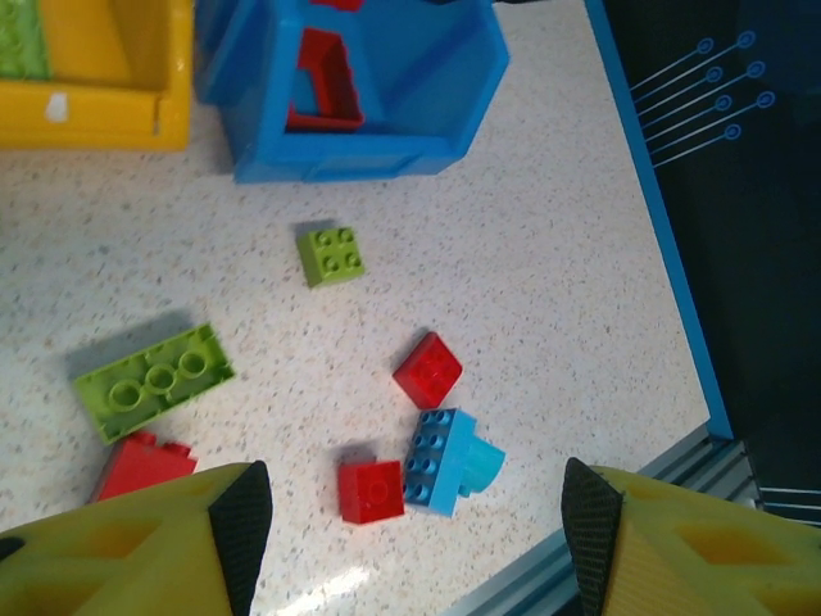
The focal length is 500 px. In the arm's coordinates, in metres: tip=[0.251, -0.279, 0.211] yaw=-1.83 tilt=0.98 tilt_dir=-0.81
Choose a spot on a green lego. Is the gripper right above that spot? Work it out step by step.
Green lego: pixel (135, 390)
Going straight down, the gripper lands at: (172, 473)
Offset right in the picture ≈ -0.025 m
Offset up in the picture ≈ 0.036 m
Picture right, in the arm's axes = (cos(yaw), sin(yaw)) = (cos(-1.83), sin(-1.83)) = (-0.256, -0.967)
Picture up, in the arm's axes = (-sin(yaw), cos(yaw)) = (0.967, -0.256)
Move = offset right · picture right + offset up · picture up = -0.025 · (-0.256, -0.967) + 0.036 · (0.967, -0.256) = (0.041, 0.015) m
New position = tip + move = (0.251, -0.279) + (0.041, 0.015) = (0.292, -0.264) m
Length of the move = √(0.041² + 0.015²) = 0.044 m
Lined up (within 0.02 m)? 0.044 ≥ 0.02, so no
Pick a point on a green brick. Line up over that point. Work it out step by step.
Green brick: pixel (23, 57)
Going straight down, the gripper lands at: (172, 473)
Offset right in the picture ≈ -0.097 m
Offset up in the picture ≈ 0.190 m
Picture right, in the arm's axes = (cos(yaw), sin(yaw)) = (cos(-1.83), sin(-1.83)) = (-0.256, -0.967)
Picture up, in the arm's axes = (-sin(yaw), cos(yaw)) = (0.967, -0.256)
Move = offset right · picture right + offset up · picture up = -0.097 · (-0.256, -0.967) + 0.190 · (0.967, -0.256) = (0.209, 0.045) m
New position = tip + move = (0.251, -0.279) + (0.209, 0.045) = (0.460, -0.234) m
Length of the move = √(0.209² + 0.045²) = 0.214 m
Lined up before moving (within 0.02 m)? 0.214 ≥ 0.02, so no
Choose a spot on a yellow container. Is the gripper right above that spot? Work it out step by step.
Yellow container: pixel (118, 90)
Going straight down, the gripper lands at: (172, 473)
Offset right in the picture ≈ -0.058 m
Offset up in the picture ≈ 0.168 m
Picture right, in the arm's axes = (cos(yaw), sin(yaw)) = (cos(-1.83), sin(-1.83)) = (-0.256, -0.967)
Picture up, in the arm's axes = (-sin(yaw), cos(yaw)) = (0.967, -0.256)
Move = offset right · picture right + offset up · picture up = -0.058 · (-0.256, -0.967) + 0.168 · (0.967, -0.256) = (0.177, 0.013) m
New position = tip + move = (0.251, -0.279) + (0.177, 0.013) = (0.428, -0.266) m
Length of the move = √(0.177² + 0.013²) = 0.177 m
Lined up (within 0.02 m)? 0.177 ≥ 0.02, so no
